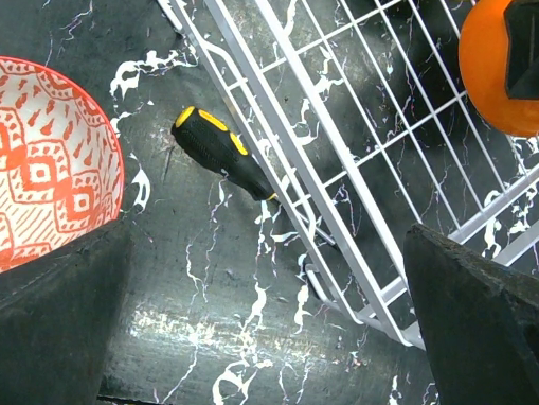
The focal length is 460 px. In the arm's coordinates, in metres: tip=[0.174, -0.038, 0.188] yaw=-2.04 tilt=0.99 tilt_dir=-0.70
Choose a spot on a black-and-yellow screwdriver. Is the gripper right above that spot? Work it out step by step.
Black-and-yellow screwdriver: pixel (219, 152)
Where the gripper would land: (185, 221)
Error right in the image ≈ 0.018 m
Error up in the image ≈ 0.046 m
Image right, in the arm's axes = (cos(yaw), sin(yaw)) = (cos(-2.04), sin(-2.04)) = (-0.452, -0.892)
Image up, in the arm's axes = (-sin(yaw), cos(yaw)) = (0.892, -0.452)
Move = error right × image right + error up × image up = 0.018 × (-0.452, -0.892) + 0.046 × (0.892, -0.452) = (0.033, -0.037) m
Target = tip + move = (0.174, -0.038) + (0.033, -0.037) = (0.207, -0.075) m
Distance to move = √(0.033² + (-0.037)²) = 0.050 m
Lined up (within 0.02 m)? 0.050 ≥ 0.02, so no
